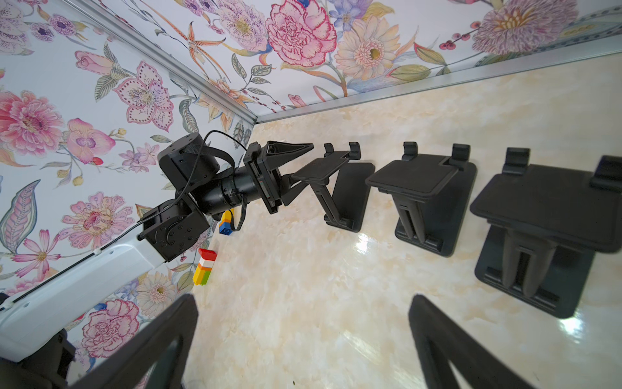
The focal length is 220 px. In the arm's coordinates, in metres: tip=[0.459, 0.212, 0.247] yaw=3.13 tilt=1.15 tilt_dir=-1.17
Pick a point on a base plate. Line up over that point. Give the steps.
Base plate: pixel (556, 297)
Going straight down, the gripper lands at: (444, 319)
Gap right in the picture ≈ 0.094 m
Gap up in the picture ≈ 0.014 m
Picture right, in the arm's axes = (cos(yaw), sin(yaw)) = (cos(3.13), sin(3.13)) = (-1.000, 0.012)
Picture up, in the arm's axes = (-sin(yaw), cos(yaw)) = (-0.012, -1.000)
Move = gap right × picture right + gap up × picture up = 0.094 × (-1.000, 0.012) + 0.014 × (-0.012, -1.000) = (-0.094, -0.013) m
Target = tip + move = (0.459, 0.212) + (-0.094, -0.013) = (0.365, 0.199) m
Length of the move = √((-0.094)² + (-0.013)²) = 0.095 m
Lined up to begin with (within 0.02 m)? 0.095 ≥ 0.02, so no
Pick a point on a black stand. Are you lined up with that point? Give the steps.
Black stand: pixel (428, 182)
Going straight down, the gripper lands at: (444, 319)
Gap right in the picture ≈ 0.043 m (measured parallel to the ground, though from here the point appears left of the landing spot)
Gap up in the picture ≈ 0.100 m
Picture right, in the arm's axes = (cos(yaw), sin(yaw)) = (cos(3.13), sin(3.13)) = (-1.000, 0.012)
Picture up, in the arm's axes = (-sin(yaw), cos(yaw)) = (-0.012, -1.000)
Move = gap right × picture right + gap up × picture up = 0.043 × (-1.000, 0.012) + 0.100 × (-0.012, -1.000) = (-0.044, -0.099) m
Target = tip + move = (0.459, 0.212) + (-0.044, -0.099) = (0.415, 0.113) m
Length of the move = √((-0.044)² + (-0.099)²) = 0.108 m
Lined up (within 0.02 m)? 0.108 ≥ 0.02, so no
